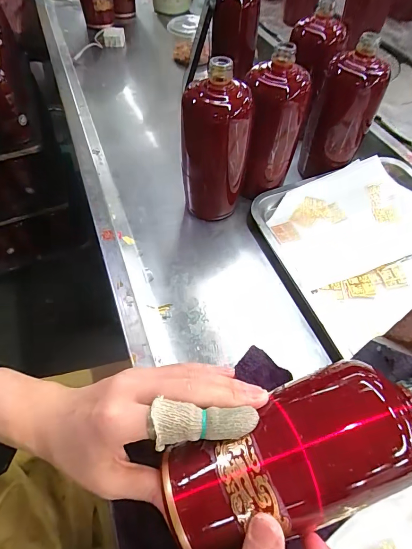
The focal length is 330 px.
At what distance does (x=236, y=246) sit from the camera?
445 mm

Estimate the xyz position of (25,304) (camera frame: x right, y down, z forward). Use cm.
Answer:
(-66.8, 11.0, 123.4)

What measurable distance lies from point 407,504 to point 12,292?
50.43 inches

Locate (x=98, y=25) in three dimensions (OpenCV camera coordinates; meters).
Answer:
(-0.284, -0.655, 0.875)

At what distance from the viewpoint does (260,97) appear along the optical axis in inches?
15.63

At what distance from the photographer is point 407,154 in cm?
51.9

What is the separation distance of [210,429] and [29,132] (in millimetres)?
921

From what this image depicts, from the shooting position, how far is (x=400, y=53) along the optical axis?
0.728 metres

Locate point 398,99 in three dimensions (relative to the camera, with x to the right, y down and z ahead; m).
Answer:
(0.365, -0.333, 0.633)

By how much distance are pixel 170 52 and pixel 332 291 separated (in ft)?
2.371

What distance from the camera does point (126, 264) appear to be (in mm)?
426

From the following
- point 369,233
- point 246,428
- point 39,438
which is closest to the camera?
point 246,428

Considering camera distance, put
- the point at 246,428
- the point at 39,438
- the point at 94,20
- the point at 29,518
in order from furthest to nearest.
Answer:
1. the point at 94,20
2. the point at 29,518
3. the point at 39,438
4. the point at 246,428

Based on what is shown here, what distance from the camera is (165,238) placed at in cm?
45.8

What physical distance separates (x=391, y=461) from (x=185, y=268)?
28.8 centimetres

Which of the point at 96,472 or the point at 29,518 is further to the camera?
the point at 29,518

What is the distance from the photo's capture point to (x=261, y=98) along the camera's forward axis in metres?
0.397

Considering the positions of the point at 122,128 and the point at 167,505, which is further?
the point at 122,128

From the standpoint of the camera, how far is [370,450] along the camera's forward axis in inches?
8.26

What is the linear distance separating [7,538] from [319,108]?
607mm

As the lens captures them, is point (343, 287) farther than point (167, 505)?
Yes

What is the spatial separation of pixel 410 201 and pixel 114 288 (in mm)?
438

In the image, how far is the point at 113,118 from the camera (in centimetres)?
96.5
